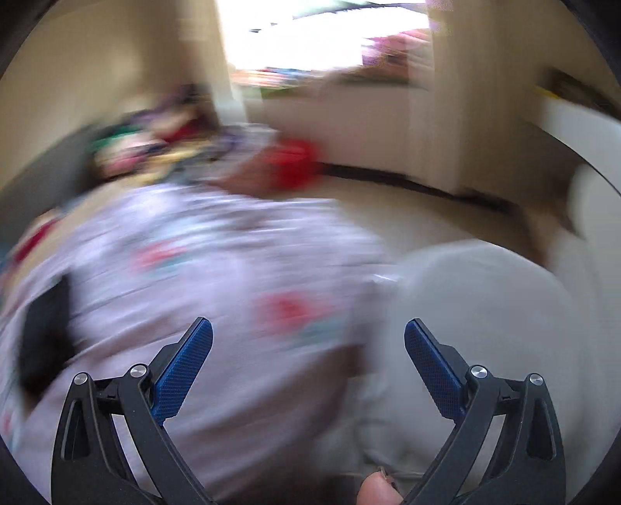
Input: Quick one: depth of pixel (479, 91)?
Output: 72.9 cm, roughly.
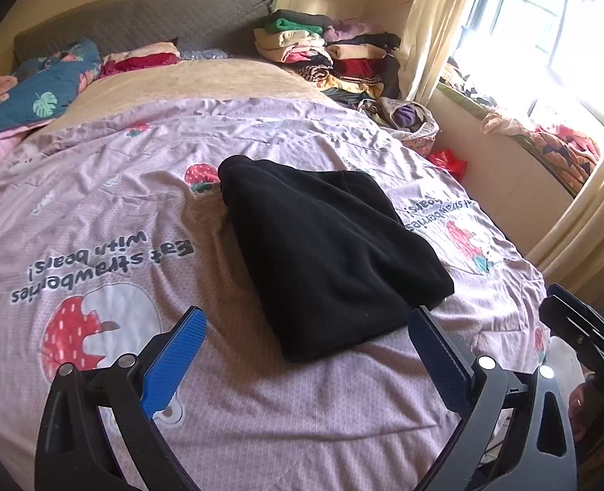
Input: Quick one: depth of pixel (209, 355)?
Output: 18.6 cm, roughly.
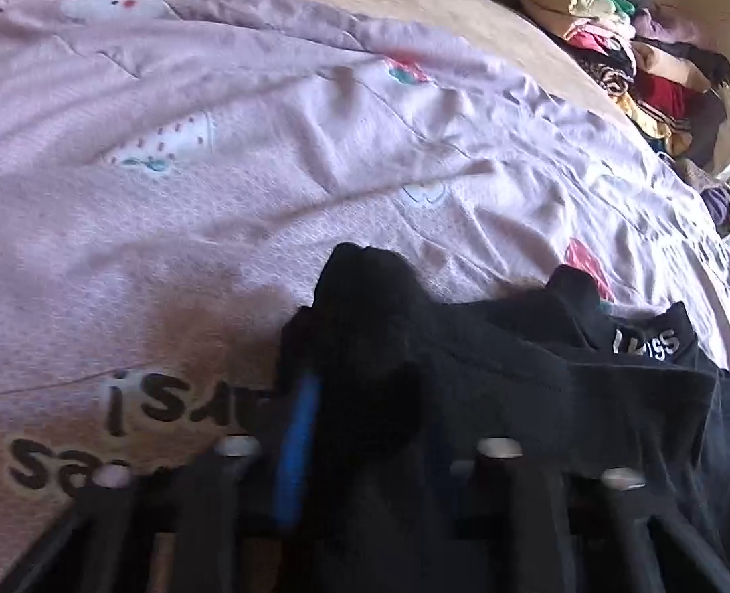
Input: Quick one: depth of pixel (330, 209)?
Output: 20.3 cm, roughly.
